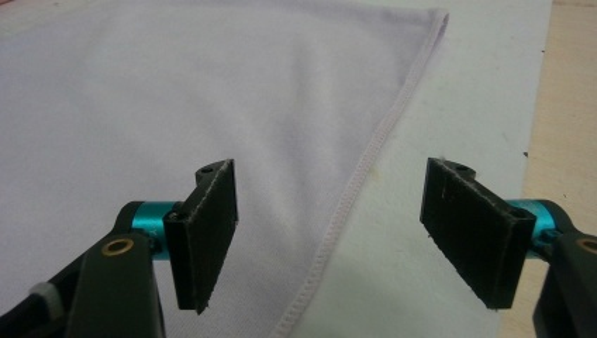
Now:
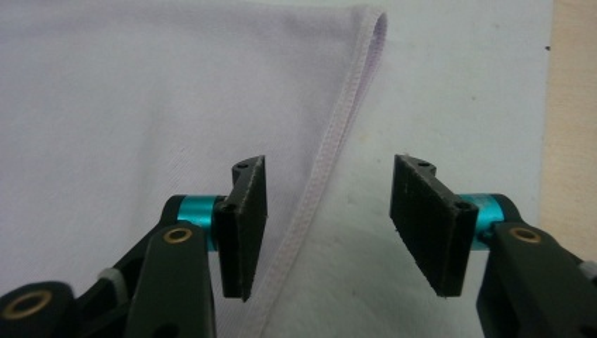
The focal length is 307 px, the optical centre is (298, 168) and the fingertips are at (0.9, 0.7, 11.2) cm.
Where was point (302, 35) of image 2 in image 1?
[394, 22]
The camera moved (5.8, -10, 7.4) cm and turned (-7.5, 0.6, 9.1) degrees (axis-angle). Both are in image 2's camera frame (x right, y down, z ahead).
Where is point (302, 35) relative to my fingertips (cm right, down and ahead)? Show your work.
In image 1: (394, 22)
Lens distortion: small
Corrected for the turn = (394, 22) rotated by (7.5, -0.6, -9.1) degrees = (368, -45)
Parallax in y = -45 - 35 = -80 px
Pixels from centre = -45 - 168 = -213 px
Depth = (focal length * move down - pixels from centre * move ahead) / parallax = (307 * (-10) - (-213) * 7.4) / (-80) = (-3070 - (-1576.2)) / (-80) = -1493.8 / (-80) = 18.7 cm
Right of the camera = (x - centre x) * depth / focal length = (302 - 298) * 18.7 / 307 = 0.2 cm
Down from the camera = (y - centre y) * depth / focal length = (35 - 168) * 18.7 / 307 = -8.1 cm
From the fingertips = (right, down, depth) - fingertips = (0.2, -8.1, 18.7) - (0.9, 0.7, 11.2) = (-0.7, -8.8, 7.5) cm
Between the fingers? no
